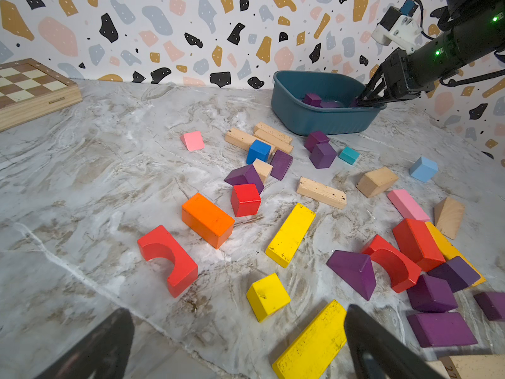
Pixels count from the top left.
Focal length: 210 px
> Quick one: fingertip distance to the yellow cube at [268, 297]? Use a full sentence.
The separation between the fingertips and the yellow cube at [268, 297] measures 10.6 cm.
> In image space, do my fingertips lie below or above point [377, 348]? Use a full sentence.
In the shot, the fingertips are above point [377, 348].
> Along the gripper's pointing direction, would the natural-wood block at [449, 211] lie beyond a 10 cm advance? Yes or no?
yes
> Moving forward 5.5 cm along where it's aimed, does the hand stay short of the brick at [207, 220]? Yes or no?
yes
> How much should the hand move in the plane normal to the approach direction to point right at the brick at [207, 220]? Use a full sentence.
The in-plane displacement from the gripper axis to the brick at [207, 220] amounts to 3.4 cm to the left and 3.8 cm down.
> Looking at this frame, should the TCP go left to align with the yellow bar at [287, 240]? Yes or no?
no
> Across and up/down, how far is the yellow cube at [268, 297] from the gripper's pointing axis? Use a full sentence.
Aligning the claw with the yellow cube at [268, 297] in the gripper frame takes 2.7 cm to the right and 7.5 cm down.
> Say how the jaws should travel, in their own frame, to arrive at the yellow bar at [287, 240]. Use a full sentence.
In the end effector's frame, the offset from the fingertips to the yellow bar at [287, 240] is 5.7 cm to the right, 6.8 cm down and 13.8 cm forward.
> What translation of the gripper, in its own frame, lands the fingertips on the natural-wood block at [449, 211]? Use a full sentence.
Measured from the fingertips in the tool frame, the natural-wood block at [449, 211] lies 33.9 cm to the right, 8.6 cm down and 23.2 cm forward.
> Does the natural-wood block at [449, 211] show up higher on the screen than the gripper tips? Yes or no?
Yes.
